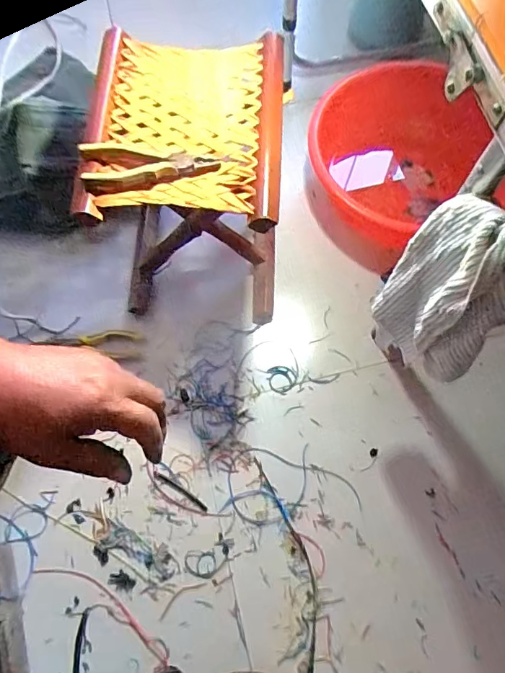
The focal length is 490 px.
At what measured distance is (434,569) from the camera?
2.291 ft

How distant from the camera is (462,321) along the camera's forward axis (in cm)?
46.0

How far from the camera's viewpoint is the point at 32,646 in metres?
0.670

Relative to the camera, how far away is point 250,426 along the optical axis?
787 mm

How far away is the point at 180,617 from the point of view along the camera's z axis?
0.689 meters

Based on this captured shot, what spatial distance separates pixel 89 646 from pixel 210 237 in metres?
0.650

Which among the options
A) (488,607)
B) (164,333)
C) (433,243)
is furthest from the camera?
(164,333)

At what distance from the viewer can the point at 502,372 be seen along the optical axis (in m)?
0.822

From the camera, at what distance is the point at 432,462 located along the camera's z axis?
2.498ft

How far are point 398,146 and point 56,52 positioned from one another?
0.928 metres

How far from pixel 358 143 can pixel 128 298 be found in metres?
0.613

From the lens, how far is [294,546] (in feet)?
2.355

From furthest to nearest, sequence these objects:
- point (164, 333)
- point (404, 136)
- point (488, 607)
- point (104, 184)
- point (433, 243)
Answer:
point (404, 136)
point (164, 333)
point (488, 607)
point (104, 184)
point (433, 243)

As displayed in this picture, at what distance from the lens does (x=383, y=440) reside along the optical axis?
2.545 ft

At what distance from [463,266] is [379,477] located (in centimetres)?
42.9

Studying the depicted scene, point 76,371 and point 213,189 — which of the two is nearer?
point 76,371

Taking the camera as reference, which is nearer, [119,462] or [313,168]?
[119,462]

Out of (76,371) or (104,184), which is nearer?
(76,371)

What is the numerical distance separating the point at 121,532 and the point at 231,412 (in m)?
0.245

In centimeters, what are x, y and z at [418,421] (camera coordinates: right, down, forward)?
(26.8, 13.7, 78.5)

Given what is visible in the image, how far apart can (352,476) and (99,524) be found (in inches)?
15.57

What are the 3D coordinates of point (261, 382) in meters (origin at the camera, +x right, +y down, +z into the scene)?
(0.015, 0.077, 0.817)

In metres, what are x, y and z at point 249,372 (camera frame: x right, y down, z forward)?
(-0.004, 0.061, 0.823)
